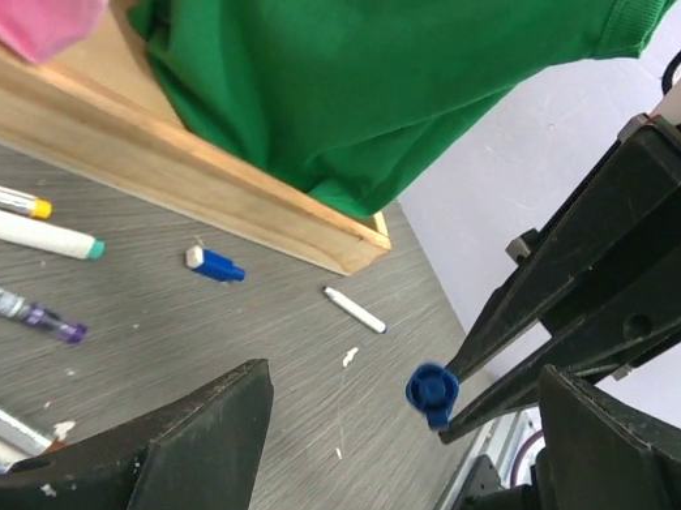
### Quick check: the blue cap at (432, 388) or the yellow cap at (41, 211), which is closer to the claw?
The blue cap.

